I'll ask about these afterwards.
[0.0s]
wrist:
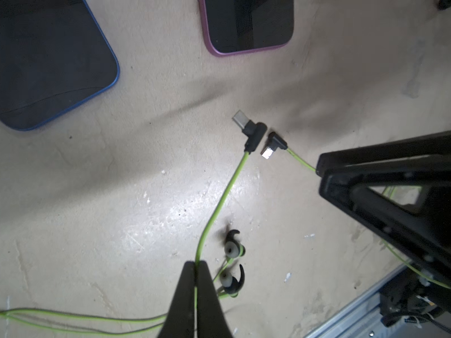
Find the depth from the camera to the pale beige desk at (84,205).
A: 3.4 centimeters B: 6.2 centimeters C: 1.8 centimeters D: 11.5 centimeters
D
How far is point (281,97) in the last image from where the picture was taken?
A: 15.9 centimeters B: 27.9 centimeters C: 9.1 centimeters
A
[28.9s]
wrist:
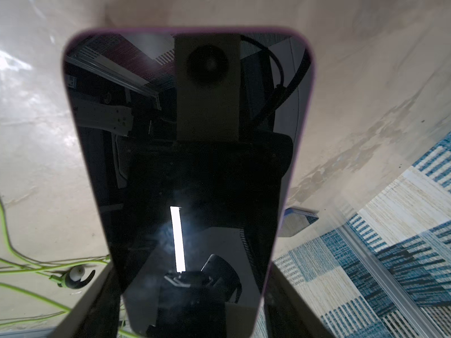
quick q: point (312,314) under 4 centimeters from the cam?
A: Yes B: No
B
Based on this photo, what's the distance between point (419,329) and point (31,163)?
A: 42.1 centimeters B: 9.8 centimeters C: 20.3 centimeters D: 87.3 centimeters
D
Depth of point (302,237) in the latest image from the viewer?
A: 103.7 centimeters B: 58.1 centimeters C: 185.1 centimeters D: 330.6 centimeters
B
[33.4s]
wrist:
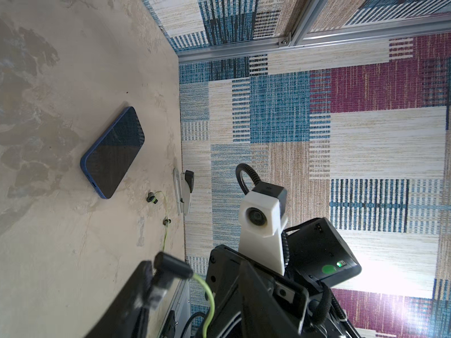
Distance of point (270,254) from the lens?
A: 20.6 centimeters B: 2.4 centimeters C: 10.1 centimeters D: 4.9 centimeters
A
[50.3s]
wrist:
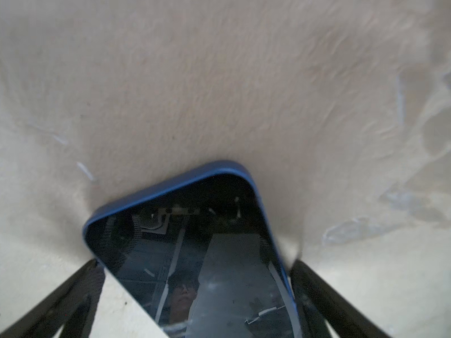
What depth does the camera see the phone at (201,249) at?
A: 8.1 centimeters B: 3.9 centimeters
A
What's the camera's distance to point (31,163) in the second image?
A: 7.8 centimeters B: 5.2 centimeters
A
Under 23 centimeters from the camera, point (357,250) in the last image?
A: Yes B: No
A
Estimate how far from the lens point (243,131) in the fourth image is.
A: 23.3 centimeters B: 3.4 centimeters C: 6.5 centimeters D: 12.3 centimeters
C
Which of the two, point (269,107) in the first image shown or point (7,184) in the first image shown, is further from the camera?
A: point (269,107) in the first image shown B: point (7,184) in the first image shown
A
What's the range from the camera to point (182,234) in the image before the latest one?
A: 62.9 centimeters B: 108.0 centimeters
A
